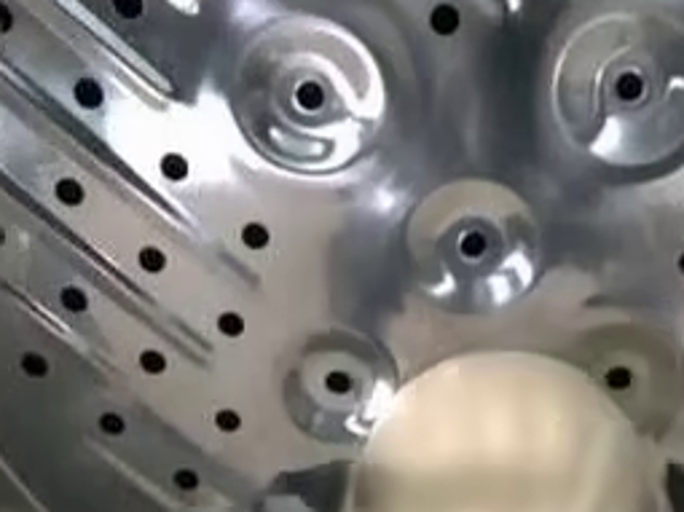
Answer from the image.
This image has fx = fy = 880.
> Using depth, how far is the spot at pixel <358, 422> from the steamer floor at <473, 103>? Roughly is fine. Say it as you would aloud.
Four inches
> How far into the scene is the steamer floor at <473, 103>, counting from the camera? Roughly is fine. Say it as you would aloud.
Eight inches
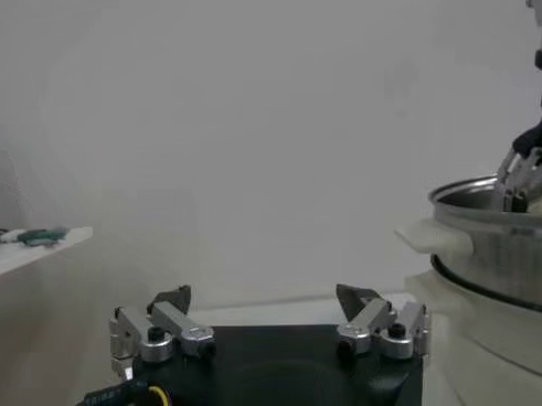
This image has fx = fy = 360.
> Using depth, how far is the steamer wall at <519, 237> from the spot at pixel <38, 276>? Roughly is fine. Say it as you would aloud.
Thirty-four inches
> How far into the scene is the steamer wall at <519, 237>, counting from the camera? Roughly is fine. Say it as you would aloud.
Eleven inches
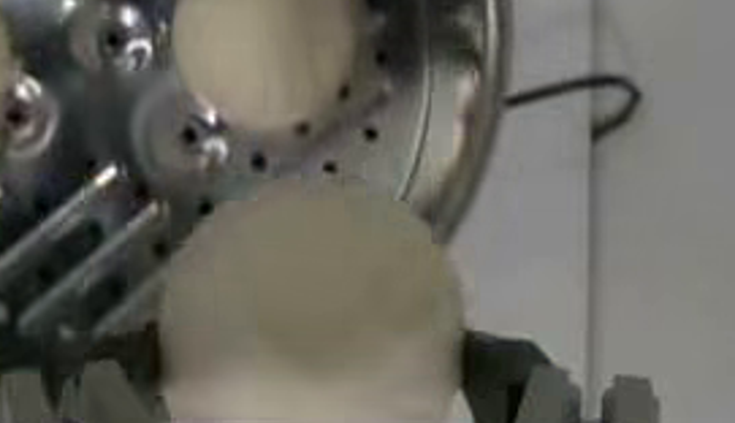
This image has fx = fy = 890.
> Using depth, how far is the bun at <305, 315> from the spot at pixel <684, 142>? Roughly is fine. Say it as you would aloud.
Fourteen inches
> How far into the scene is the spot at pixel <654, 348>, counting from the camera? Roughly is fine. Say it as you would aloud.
Twenty-one inches
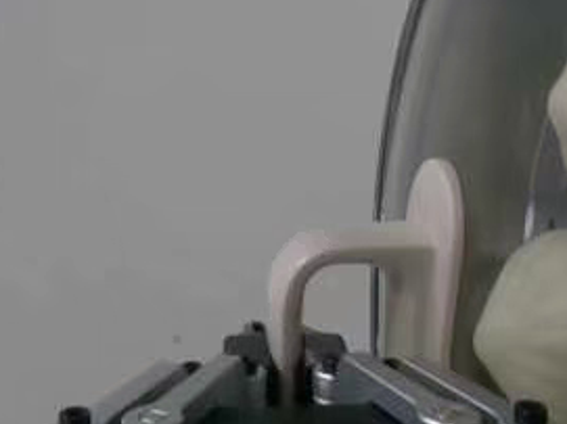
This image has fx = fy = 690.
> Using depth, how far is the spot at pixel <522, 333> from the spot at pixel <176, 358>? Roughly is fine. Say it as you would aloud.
Twelve inches
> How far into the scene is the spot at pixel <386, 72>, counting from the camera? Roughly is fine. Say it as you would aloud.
Twenty inches
